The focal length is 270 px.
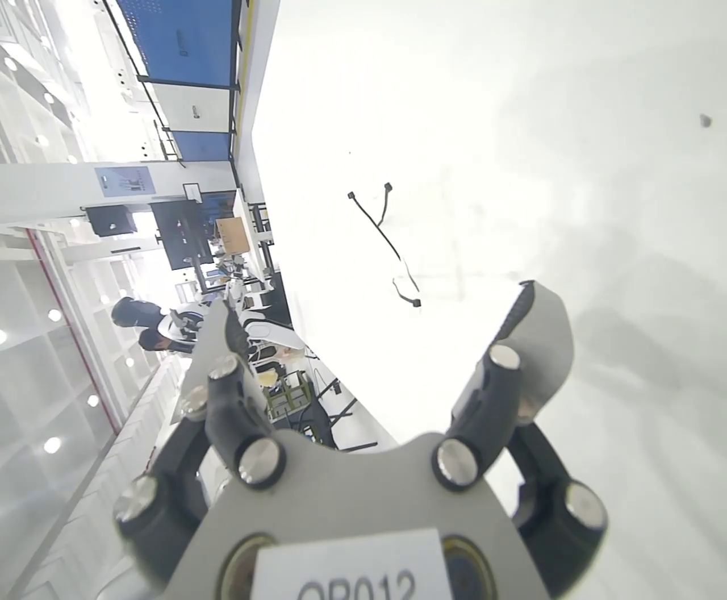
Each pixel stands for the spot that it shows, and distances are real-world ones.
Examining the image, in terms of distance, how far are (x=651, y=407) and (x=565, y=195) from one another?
0.098 m

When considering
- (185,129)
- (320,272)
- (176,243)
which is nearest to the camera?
(320,272)

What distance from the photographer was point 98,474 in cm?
348.8

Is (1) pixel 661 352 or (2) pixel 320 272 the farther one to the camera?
(2) pixel 320 272

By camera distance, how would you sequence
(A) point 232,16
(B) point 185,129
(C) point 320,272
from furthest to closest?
(B) point 185,129 > (A) point 232,16 > (C) point 320,272

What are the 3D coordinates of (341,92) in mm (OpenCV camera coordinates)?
(-25, -193, 251)

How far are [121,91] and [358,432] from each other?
6188 mm

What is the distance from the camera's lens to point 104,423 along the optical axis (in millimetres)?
4101

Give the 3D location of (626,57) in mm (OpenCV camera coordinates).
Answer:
(92, -82, 89)

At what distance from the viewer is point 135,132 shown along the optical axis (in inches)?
167.38

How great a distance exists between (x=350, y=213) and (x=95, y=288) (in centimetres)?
666.4

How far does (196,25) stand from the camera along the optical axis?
218.1 cm

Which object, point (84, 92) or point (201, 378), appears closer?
point (201, 378)

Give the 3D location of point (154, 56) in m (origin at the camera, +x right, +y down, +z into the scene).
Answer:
(-2.013, -2.193, 2.369)

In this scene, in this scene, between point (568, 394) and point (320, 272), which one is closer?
point (568, 394)

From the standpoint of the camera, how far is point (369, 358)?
1.174 ft

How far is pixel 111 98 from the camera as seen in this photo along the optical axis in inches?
156.83

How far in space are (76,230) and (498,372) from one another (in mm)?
6471

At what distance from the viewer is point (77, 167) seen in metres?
3.629

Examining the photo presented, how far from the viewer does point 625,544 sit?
0.129 m

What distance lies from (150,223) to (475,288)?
591.3 cm

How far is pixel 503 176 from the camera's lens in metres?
0.139

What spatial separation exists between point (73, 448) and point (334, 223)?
565.8 cm
